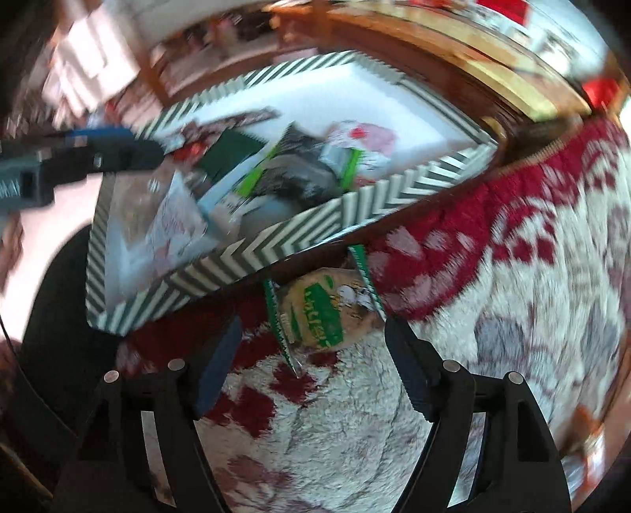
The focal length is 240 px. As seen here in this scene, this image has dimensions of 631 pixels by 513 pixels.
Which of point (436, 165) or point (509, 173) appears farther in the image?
point (509, 173)

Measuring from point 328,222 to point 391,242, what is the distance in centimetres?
6.0

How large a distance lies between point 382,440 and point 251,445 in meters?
0.082

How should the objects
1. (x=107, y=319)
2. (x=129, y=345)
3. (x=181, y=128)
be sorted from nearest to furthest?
(x=107, y=319) < (x=129, y=345) < (x=181, y=128)

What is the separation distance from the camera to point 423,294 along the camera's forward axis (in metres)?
0.142

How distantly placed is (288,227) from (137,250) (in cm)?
14.3

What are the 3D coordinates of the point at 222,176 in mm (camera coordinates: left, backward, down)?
(66, -162, -60)

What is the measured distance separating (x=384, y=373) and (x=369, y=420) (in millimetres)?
31

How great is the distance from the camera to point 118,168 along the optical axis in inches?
3.26

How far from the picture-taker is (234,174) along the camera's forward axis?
154 millimetres

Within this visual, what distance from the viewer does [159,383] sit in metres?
0.061

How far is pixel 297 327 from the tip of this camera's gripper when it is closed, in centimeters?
1.0

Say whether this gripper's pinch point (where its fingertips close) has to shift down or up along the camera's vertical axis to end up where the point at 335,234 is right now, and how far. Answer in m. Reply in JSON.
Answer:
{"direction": "up", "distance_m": 0.051}

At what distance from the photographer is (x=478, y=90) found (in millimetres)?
309

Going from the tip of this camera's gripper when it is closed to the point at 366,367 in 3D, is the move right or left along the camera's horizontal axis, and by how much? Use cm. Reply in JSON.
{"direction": "right", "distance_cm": 3.1}

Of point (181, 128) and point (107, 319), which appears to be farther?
point (181, 128)

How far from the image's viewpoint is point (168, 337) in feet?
0.504

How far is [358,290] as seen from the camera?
0.132m

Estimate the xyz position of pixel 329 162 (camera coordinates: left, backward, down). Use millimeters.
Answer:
(-10, -141, -58)

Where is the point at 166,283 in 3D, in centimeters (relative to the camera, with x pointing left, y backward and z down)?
(7.8, -11.3, 1.4)

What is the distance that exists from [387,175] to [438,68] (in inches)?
18.20

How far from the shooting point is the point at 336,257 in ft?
0.516

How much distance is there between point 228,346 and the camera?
0.092m

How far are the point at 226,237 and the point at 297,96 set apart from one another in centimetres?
20.2

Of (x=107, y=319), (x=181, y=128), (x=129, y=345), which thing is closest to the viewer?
(x=107, y=319)

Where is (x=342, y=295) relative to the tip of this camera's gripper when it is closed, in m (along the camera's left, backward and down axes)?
(-0.016, -0.003, -0.016)

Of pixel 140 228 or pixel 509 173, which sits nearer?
pixel 140 228
